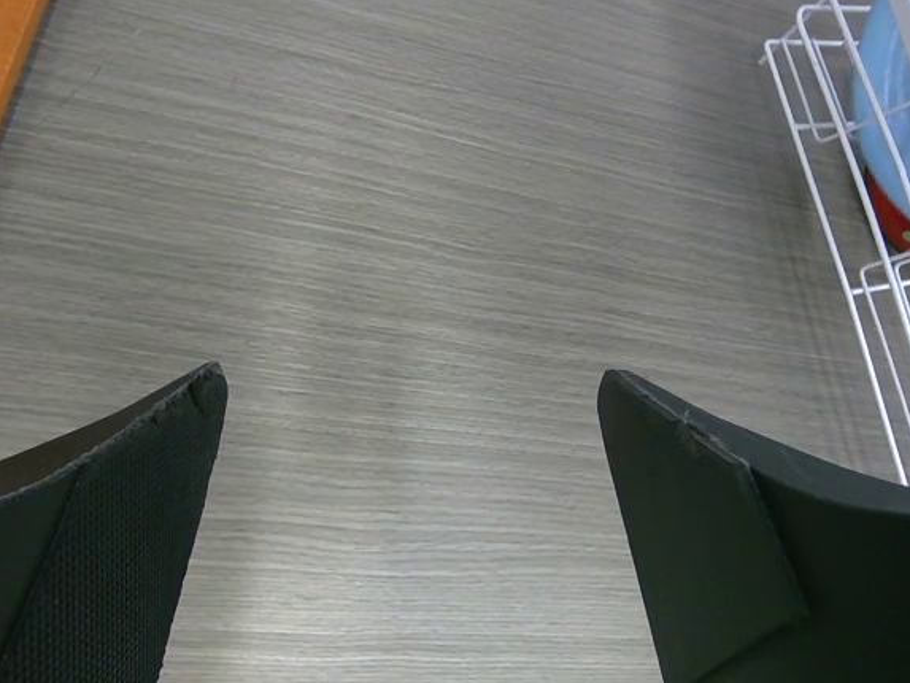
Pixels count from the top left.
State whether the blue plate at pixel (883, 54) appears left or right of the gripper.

right

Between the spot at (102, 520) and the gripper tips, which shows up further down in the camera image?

the spot at (102, 520)

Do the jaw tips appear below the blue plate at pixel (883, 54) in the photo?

yes

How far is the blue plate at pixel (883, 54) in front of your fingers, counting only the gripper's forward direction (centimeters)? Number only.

25.4

